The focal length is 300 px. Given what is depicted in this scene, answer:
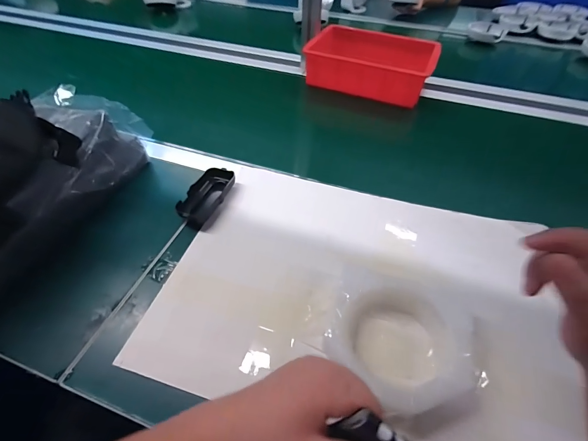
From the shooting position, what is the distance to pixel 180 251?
42.2 cm

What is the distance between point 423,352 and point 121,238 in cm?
48.8

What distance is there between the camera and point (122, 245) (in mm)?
518

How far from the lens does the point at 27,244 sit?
1.260ft

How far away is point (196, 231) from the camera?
44.5 centimetres

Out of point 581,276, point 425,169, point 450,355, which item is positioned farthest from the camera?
point 425,169

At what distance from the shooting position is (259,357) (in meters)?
0.334

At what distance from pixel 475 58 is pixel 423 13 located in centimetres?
36.9

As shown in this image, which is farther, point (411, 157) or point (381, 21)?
point (381, 21)

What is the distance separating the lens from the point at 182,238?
0.437 metres

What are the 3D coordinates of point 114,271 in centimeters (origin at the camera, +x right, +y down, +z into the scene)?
(-30.6, 8.8, 51.6)

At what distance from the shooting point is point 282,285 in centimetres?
39.1

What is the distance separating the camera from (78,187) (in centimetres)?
41.5

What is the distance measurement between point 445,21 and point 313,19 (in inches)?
35.32

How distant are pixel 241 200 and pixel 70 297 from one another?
295 millimetres

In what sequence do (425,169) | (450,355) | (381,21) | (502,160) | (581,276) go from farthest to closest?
(381,21)
(425,169)
(502,160)
(450,355)
(581,276)

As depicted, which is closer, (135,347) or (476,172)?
(135,347)

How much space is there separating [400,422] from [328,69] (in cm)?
70.0

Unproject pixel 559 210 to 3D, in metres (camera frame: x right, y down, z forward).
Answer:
(0.558, -0.021, 0.637)

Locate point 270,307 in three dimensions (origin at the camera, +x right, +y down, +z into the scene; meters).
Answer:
(-0.029, 0.107, 0.372)

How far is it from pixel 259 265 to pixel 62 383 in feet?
0.793

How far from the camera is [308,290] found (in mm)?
384

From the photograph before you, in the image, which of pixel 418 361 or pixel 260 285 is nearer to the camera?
pixel 418 361
